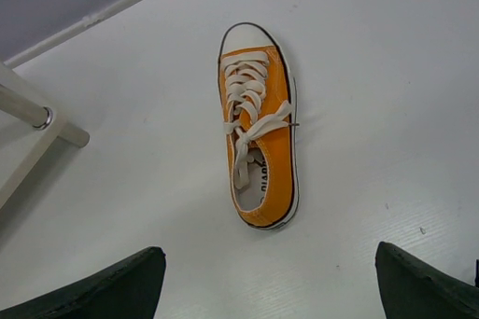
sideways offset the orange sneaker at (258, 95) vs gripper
Left: 18 mm.
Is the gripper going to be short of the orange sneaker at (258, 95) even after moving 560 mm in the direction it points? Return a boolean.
False
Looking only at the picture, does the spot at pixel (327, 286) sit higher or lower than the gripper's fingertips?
Lower.
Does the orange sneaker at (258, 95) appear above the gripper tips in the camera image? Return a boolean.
True.
